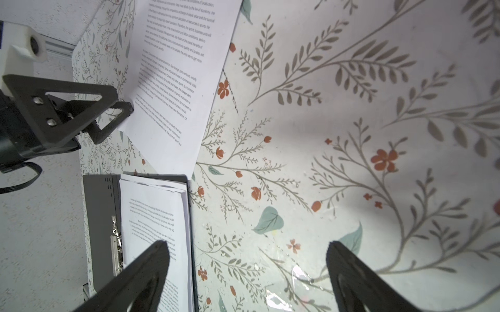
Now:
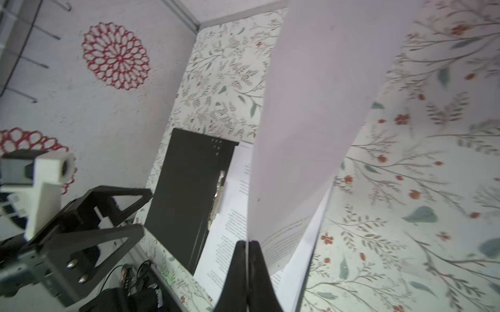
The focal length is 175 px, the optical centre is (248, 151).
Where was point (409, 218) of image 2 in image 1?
[259, 229]
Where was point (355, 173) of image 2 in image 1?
[204, 181]
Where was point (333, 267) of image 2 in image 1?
[214, 309]
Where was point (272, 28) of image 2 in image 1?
[110, 22]
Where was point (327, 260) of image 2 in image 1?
[208, 300]
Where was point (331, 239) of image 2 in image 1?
[205, 273]
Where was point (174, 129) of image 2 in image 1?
[83, 176]
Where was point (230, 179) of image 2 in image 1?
[123, 223]
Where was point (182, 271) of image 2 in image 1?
out of view
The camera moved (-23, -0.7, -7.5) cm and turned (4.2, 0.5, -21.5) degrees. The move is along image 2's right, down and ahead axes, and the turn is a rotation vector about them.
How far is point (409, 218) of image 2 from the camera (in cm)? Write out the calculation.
Match in image 1: (259, 229)
Lens distortion: small, but non-square pixels can throw off triangulation
Depth: about 22.8 cm
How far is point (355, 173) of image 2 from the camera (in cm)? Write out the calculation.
Match in image 1: (204, 181)
Lens distortion: small
Without the rotation = (204, 181) rotated by (-4.2, -0.5, 21.5) degrees = (191, 175)
Parallax in x = 191 - 355 = -164 px
Pixels from centre = 191 - 248 = -57 px
Depth = (focal length * move right - pixels from centre * move ahead) / parallax = (175 * (-23) - (-57) * (-7.5)) / (-164) = (-4025 - 427.5) / (-164) = -4452.5 / (-164) = 27.1 cm
